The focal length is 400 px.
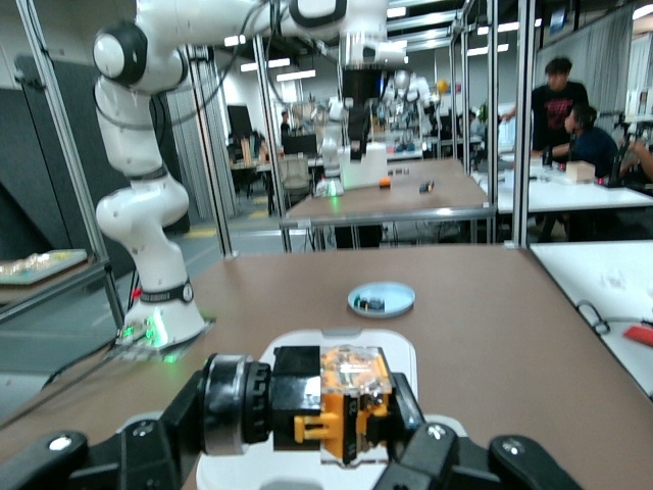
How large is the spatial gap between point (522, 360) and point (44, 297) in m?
1.601

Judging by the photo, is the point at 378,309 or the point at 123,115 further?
the point at 378,309

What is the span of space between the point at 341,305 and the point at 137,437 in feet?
3.319

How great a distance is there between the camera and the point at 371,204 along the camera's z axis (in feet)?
7.804

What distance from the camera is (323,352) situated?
153mm

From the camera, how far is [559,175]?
109.72 inches

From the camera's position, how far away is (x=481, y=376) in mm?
753

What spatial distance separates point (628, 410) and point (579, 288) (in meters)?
0.493

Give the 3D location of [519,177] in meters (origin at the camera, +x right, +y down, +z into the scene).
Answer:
(0.664, -0.242, 1.367)

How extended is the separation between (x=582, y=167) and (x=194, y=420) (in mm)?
2908

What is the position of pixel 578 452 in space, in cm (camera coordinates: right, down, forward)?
(36.0, 29.8, 56.5)

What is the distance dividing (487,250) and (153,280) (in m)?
1.091

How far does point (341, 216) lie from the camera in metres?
2.170

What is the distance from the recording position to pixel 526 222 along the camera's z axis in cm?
140.0

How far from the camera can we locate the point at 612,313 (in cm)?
91.8

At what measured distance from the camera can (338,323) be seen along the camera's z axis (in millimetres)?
1013

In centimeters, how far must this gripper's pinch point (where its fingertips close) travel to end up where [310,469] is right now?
27.5

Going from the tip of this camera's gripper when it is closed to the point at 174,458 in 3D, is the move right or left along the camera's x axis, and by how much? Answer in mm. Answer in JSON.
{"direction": "left", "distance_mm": 32}

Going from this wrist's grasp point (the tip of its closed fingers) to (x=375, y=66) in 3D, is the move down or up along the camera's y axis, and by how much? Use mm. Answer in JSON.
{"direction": "up", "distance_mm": 382}

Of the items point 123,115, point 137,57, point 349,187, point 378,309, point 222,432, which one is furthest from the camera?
point 349,187

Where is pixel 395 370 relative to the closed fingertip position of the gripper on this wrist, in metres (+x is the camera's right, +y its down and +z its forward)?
(0.103, 0.111, 0.384)

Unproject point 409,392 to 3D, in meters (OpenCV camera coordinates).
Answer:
(0.028, 0.051, 0.137)

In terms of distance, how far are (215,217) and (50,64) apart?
0.836 m

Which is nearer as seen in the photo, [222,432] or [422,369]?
[222,432]

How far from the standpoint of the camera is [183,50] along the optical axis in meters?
0.880

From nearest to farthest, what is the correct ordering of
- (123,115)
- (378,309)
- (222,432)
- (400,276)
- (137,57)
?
(222,432)
(137,57)
(123,115)
(378,309)
(400,276)

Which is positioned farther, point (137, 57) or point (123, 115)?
point (123, 115)
